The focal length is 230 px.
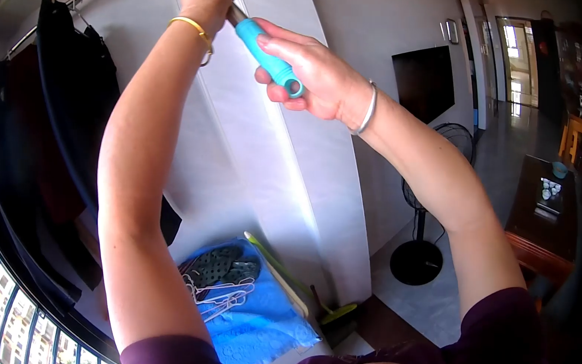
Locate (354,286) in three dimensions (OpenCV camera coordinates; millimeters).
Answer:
(364, 598, 1179)

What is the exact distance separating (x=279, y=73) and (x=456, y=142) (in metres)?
1.062

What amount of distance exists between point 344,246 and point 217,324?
0.662 m

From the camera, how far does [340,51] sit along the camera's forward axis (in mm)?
974

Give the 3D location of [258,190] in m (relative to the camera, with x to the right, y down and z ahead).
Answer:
(-0.121, 0.034, 0.865)

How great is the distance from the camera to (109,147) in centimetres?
15.0

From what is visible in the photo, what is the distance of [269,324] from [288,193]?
0.495m

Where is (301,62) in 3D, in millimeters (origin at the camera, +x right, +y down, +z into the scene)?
(11, -111, 194)

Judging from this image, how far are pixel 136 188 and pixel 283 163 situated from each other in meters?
0.703

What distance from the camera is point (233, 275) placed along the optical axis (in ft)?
2.573

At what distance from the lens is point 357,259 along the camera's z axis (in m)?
1.115

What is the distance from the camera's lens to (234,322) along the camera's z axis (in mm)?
618

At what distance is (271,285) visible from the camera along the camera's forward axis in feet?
2.361

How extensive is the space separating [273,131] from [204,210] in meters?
0.455

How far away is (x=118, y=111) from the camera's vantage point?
153 mm

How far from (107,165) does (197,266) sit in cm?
77.2

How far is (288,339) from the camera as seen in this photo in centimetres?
56.5

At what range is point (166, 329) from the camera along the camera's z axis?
142 millimetres
